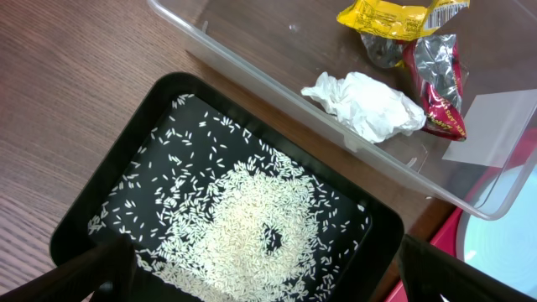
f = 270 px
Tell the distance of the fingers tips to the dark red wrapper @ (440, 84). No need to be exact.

0.24 metres.

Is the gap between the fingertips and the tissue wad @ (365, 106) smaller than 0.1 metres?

No.

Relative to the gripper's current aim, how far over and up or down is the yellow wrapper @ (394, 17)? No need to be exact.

Right 0.12 metres; up 0.07 metres.

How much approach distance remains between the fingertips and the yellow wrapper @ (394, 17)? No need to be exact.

0.21 metres.

